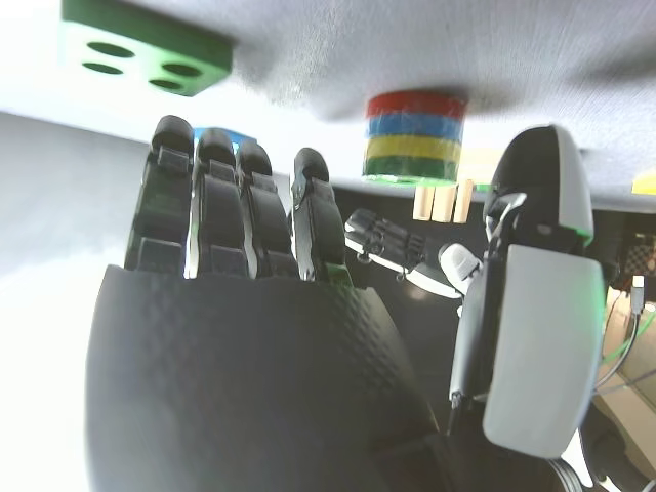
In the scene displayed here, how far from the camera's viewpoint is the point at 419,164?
0.472 ft
